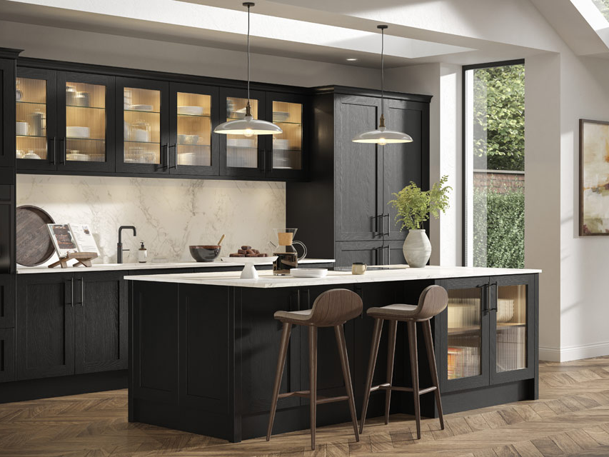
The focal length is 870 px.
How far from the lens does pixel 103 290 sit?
6.41 meters

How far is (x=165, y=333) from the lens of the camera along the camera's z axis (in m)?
5.10

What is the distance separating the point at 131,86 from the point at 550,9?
3.56m

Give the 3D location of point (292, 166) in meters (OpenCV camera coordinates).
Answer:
(-0.11, -0.56, 7.89)

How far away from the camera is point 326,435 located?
4.96 meters

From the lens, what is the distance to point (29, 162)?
635cm

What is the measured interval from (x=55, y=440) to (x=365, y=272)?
211 centimetres

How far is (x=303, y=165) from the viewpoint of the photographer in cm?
795

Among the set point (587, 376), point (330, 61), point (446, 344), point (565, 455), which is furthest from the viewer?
point (330, 61)

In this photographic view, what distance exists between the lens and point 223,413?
4786 millimetres

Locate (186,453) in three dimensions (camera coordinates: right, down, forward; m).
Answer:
(-0.61, 1.17, 4.52)

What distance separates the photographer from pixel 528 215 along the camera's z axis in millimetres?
7908

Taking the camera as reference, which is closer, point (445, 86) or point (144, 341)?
point (144, 341)

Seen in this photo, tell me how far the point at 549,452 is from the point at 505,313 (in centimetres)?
143

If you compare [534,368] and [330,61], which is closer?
[534,368]

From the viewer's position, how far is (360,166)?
797 cm

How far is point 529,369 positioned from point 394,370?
1.08 meters

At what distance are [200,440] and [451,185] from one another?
176 inches

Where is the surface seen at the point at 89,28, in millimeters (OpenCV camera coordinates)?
(-1686, -1566, 6846)

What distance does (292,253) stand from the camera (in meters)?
5.25

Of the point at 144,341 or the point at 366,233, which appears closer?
the point at 144,341

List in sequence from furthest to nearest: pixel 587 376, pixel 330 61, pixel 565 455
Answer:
pixel 330 61, pixel 587 376, pixel 565 455

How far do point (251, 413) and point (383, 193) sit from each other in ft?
12.1
